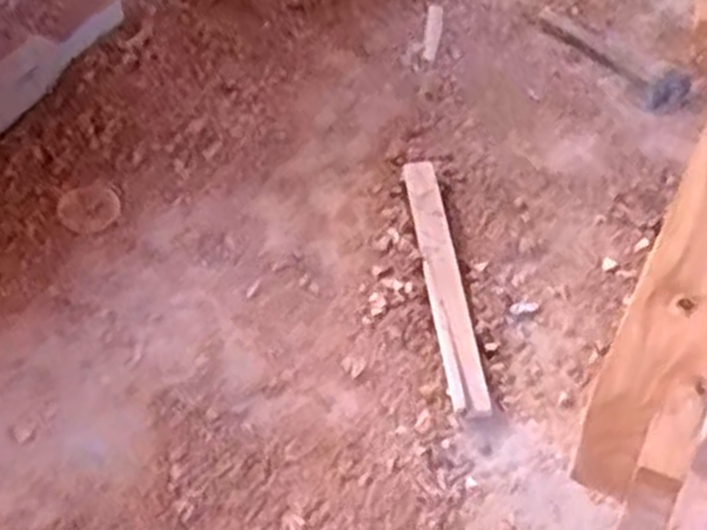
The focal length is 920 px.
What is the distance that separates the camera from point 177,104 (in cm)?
158.6

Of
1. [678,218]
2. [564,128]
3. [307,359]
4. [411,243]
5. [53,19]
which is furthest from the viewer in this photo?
[53,19]

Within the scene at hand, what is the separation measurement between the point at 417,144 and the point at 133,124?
47.8cm

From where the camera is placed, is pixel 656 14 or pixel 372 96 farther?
pixel 656 14

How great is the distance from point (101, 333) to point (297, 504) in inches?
14.90

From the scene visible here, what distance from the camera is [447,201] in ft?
4.552

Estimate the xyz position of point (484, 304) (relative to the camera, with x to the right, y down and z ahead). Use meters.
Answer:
(0.173, 0.052, 1.233)

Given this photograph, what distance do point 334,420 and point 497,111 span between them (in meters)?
0.663

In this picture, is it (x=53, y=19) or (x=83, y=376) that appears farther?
(x=53, y=19)

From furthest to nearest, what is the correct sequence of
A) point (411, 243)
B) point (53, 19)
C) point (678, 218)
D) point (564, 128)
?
point (53, 19), point (564, 128), point (411, 243), point (678, 218)

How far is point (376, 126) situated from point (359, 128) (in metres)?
0.036

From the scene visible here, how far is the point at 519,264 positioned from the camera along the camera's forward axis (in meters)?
1.289

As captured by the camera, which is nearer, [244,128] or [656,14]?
[244,128]

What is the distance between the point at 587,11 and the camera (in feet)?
5.834

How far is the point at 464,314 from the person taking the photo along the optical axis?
3.992ft

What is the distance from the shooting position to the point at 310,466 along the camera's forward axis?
1058 mm

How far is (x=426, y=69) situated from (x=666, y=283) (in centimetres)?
124.9

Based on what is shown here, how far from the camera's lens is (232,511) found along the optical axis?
1.022 m

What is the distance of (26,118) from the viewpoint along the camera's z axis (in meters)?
1.510

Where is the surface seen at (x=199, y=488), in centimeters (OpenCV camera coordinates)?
(-17.5, 25.4, 104.0)

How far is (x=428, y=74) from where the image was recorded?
5.432ft

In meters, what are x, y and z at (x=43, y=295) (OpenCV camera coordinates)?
(-0.436, 0.043, 1.273)

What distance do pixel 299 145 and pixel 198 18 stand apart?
465 millimetres
